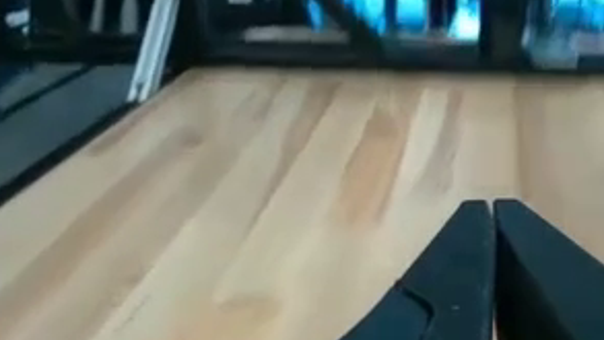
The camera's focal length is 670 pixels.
Give me the range from the camera to the spot at (x=200, y=58). A rough figure will do.
81 centimeters
What distance separates the spot at (x=386, y=318) from the spot at (x=444, y=108)? A rough figure will do.
60 centimeters
Need depth of the spot at (x=450, y=110) from the camera. A rough figure will do.
64 centimeters
When you look at this photo, can you tell me which of the two, the spot at (x=444, y=108) or the spot at (x=248, y=190), is positioned farther away from the camera that took it?
the spot at (x=444, y=108)
in the picture how much farther away the spot at (x=102, y=116) is than the spot at (x=386, y=318)
A rough figure will do.
62 centimeters
Estimate depth: the spot at (x=530, y=285). A rough figure will do.
8 centimeters
